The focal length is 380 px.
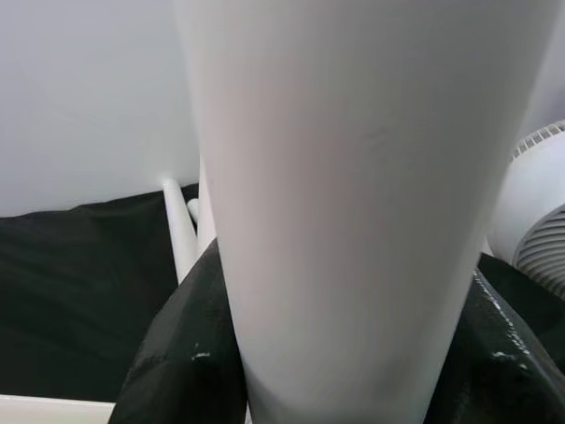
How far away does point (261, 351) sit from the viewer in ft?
0.189

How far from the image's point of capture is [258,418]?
0.214 ft

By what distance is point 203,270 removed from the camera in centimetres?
7.1

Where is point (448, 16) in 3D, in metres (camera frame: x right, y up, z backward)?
(0.018, 0.021, -0.040)

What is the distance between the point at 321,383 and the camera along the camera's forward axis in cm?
5.6

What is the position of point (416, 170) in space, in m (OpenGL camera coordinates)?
(0.017, 0.005, -0.049)

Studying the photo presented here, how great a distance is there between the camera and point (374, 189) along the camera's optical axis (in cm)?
5.0

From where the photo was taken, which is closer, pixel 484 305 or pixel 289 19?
pixel 289 19

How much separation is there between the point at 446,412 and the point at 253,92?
2.26 inches

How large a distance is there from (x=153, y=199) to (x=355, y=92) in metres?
0.600

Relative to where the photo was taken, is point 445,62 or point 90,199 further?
point 90,199

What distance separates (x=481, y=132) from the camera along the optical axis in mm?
48

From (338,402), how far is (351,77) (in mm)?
46

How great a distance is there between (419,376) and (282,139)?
1.64 inches

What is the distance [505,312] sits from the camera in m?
0.062

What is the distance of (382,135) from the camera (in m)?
0.046

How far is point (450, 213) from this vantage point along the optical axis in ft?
0.176

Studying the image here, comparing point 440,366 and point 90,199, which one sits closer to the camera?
point 440,366

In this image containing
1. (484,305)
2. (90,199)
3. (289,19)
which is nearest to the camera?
(289,19)

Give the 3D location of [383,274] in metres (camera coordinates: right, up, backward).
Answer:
(0.015, -0.009, -0.056)

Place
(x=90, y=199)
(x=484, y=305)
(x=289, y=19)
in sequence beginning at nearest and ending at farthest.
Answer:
1. (x=289, y=19)
2. (x=484, y=305)
3. (x=90, y=199)
